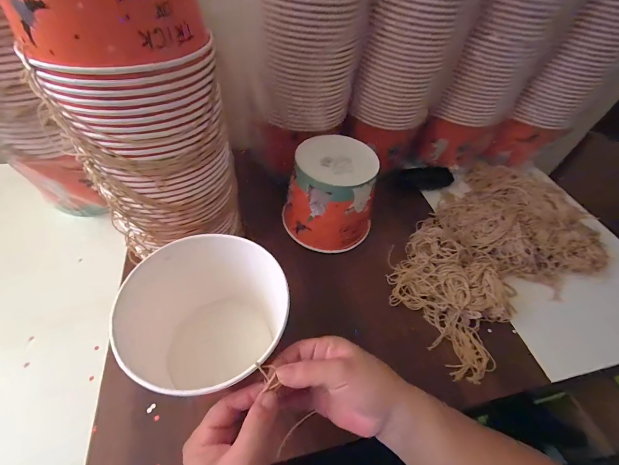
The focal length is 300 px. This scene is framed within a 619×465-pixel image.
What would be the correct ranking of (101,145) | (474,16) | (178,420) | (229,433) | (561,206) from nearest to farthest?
(229,433), (101,145), (178,420), (474,16), (561,206)

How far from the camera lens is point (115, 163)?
0.961 feet

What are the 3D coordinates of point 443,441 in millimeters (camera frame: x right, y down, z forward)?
(112, 176, 249)

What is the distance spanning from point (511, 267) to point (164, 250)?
1.695 ft

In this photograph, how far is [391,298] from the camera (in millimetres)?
456

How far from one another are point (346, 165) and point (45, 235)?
510 mm

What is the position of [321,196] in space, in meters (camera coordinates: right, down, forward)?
(0.017, -0.052, 0.430)

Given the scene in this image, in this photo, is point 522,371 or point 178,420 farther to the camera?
point 522,371

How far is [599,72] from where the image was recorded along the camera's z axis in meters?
0.50

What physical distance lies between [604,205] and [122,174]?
980 millimetres

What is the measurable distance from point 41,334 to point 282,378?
1.148 feet

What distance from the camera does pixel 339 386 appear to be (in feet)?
0.80

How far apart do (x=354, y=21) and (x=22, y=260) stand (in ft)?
2.00

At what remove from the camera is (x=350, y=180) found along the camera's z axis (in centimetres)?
43.6

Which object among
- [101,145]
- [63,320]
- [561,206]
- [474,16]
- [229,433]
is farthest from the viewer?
[561,206]

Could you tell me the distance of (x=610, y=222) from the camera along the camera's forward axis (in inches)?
28.62

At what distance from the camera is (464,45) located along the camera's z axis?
1.533 feet

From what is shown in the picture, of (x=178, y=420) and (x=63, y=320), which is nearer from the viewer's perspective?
(x=178, y=420)

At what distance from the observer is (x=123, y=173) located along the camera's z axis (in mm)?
303

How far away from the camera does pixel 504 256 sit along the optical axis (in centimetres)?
48.2

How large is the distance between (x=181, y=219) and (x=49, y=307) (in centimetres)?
23.4

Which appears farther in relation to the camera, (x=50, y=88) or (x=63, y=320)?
(x=63, y=320)

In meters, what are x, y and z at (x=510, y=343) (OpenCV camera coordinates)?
(0.293, 0.163, 0.432)
